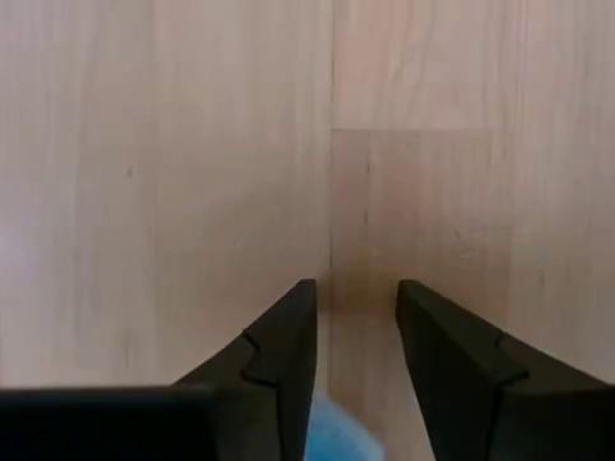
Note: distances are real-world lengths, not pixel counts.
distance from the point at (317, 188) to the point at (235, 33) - 4.0 cm.
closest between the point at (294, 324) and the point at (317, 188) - The point at (294, 324).
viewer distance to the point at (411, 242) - 9.6 cm.
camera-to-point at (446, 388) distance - 7.6 cm.
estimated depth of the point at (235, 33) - 9.6 cm.
